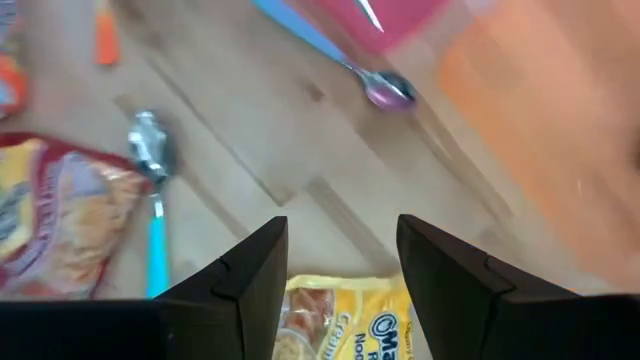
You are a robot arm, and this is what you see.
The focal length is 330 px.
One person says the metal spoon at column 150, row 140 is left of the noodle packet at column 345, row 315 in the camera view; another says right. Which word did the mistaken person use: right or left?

right

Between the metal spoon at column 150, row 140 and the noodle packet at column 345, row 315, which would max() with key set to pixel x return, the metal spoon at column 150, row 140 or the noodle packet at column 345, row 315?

the noodle packet

